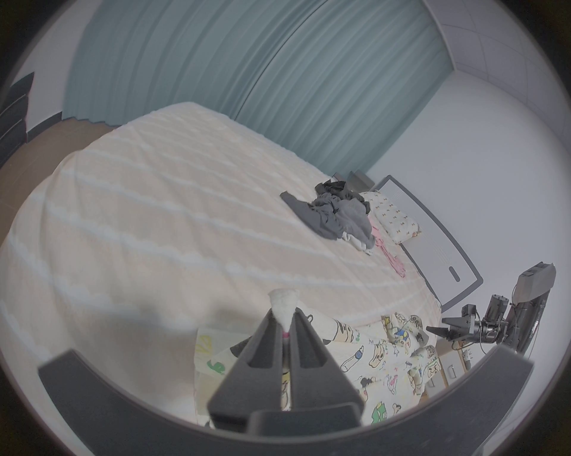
Guess how far the point at x=191, y=300 is from the lens. Tell me briefly.
Answer: 14 centimetres, roughly.
Calculate the distance from the point at x=262, y=215 to the point at x=187, y=148. Tell me briefly.
Answer: Around 27 centimetres, point to point.
How much distance lies between the point at x=380, y=311 and the point at x=191, y=300, point to point? Tell me briefly.
Answer: Straight line: 42 centimetres.
